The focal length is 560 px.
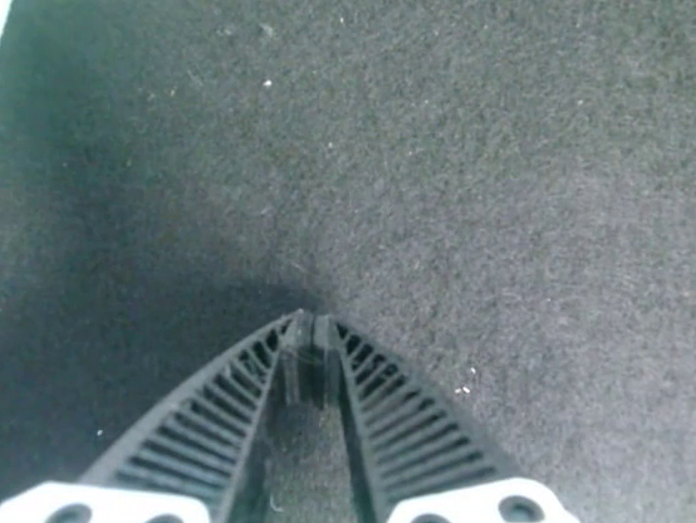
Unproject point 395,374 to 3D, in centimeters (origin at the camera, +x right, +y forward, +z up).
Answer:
(0.9, 11.0, -2.2)

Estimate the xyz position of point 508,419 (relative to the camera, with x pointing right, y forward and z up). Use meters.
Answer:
(0.041, 0.145, -0.040)

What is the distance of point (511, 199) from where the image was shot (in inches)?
5.90

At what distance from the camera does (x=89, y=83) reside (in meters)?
0.153

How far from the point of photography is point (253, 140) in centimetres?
15.1

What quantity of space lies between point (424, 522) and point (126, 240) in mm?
107

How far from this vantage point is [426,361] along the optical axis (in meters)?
0.146

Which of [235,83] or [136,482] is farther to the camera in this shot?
[235,83]

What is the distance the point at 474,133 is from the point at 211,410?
0.098 metres

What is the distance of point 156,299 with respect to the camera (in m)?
0.147

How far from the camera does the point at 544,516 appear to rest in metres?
0.076

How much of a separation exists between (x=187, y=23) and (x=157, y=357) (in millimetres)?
90

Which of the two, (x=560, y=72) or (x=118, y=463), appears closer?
(x=118, y=463)

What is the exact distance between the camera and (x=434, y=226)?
0.149 m

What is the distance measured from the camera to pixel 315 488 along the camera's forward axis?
145 mm

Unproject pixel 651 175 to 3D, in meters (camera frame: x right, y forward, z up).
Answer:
(0.081, 0.150, 0.023)

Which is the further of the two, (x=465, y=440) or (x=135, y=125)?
(x=135, y=125)

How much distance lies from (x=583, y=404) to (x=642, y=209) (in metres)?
0.053

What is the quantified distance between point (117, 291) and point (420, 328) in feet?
0.258

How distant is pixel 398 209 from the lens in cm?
14.9

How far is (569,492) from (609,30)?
4.82 inches
